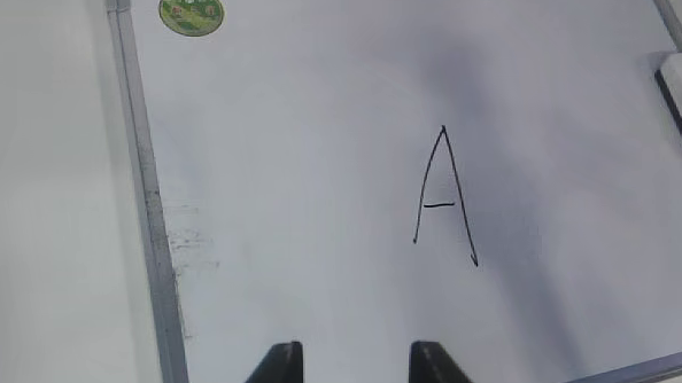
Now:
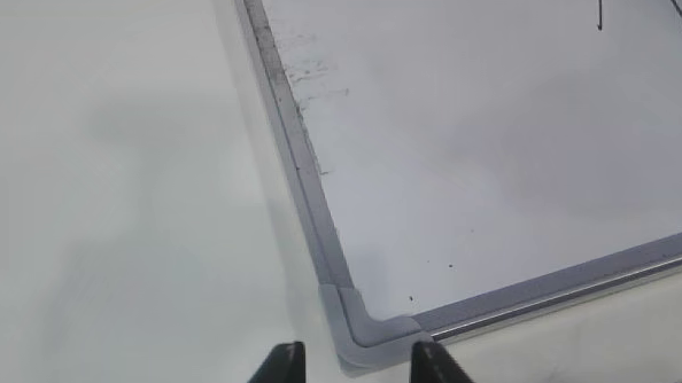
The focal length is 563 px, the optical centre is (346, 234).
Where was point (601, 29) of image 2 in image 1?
[415, 242]
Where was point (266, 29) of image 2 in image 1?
[157, 193]
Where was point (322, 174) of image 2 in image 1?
[186, 337]
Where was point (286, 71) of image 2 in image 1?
[168, 237]
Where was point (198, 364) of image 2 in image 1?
out of view
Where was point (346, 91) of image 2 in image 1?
[217, 264]
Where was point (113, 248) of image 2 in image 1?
out of view
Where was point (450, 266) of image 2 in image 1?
out of view
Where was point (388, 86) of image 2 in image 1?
[252, 265]
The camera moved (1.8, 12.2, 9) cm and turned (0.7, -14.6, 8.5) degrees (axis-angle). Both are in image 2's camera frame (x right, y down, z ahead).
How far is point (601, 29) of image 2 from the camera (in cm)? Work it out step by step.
In image 1: (415, 242)
Lens distortion: small
Without the rotation = (415, 242) rotated by (-0.7, 14.6, -8.5) degrees = (569, 228)
Shift in y = 228 - 29 = 199 px
Pixels from centre = 228 - 234 = -6 px
Depth = (focal length × move down - pixels from centre × move ahead) / shift = (563 × 12.2 - (-6) × 9) / 199 = (6868.6 - (-54)) / 199 = 6922.6 / 199 = 34.8 cm
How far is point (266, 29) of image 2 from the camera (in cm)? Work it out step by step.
In image 1: (157, 193)
Lens distortion: small
Without the rotation = (157, 193) rotated by (-0.7, 14.6, -8.5) degrees = (303, 218)
Shift in y = 218 - 29 = 189 px
Pixels from centre = 218 - 234 = -16 px
Depth = (focal length × move down - pixels from centre × move ahead) / shift = (563 × 12.2 - (-16) × 9) / 189 = (6868.6 - (-144)) / 189 = 7012.6 / 189 = 37.1 cm
